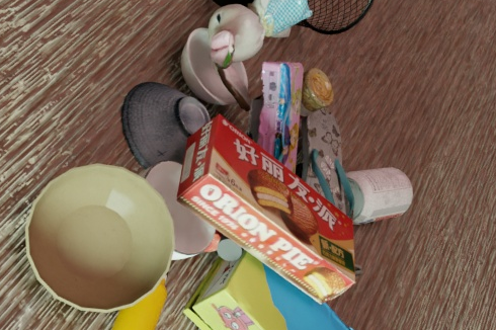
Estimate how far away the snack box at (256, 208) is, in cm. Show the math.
Edges: (186, 147), (355, 277)
Physical size ≈ 25.1 cm
Size in the image = √((355 - 186)² + (277 - 147)²) = 213 px
Focal length ≈ 930 px
Depth = focal length · physical size / size in the image = 930 · 25.1 / 213 = 109.6 cm
